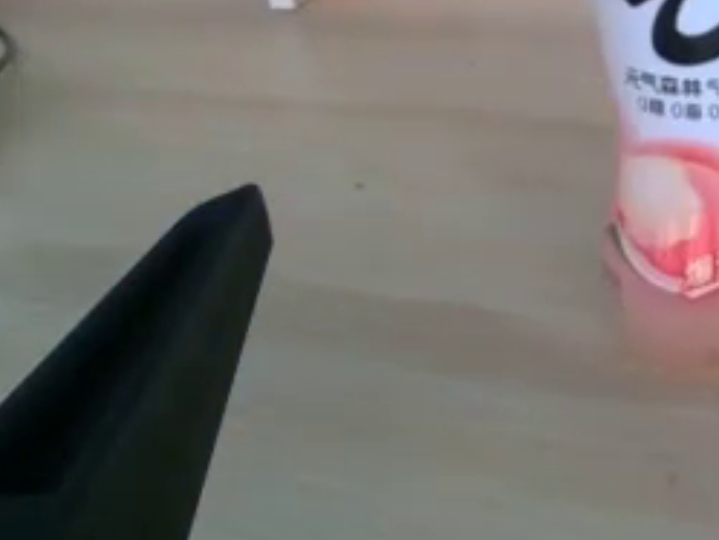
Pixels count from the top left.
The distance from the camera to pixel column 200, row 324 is 4.1 inches.
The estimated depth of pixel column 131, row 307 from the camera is 4.0 inches.
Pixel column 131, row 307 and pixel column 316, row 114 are 16.3 inches apart.
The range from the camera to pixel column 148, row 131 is 20.6 inches.
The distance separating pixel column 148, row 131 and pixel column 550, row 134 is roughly 8.3 inches.
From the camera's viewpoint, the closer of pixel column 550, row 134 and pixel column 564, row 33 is pixel column 550, row 134.
